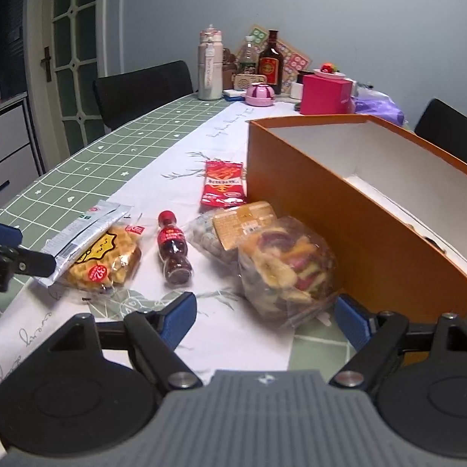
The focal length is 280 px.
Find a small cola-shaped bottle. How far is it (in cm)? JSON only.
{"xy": [173, 251], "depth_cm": 26.5}
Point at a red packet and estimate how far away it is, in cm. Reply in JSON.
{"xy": [223, 183], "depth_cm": 39.7}
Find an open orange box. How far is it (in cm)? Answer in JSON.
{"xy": [347, 217], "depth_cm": 21.3}
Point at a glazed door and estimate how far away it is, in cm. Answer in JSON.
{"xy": [71, 70], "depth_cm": 119.5}
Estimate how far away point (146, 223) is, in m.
0.335
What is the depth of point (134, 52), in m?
1.004
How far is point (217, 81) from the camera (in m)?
0.812
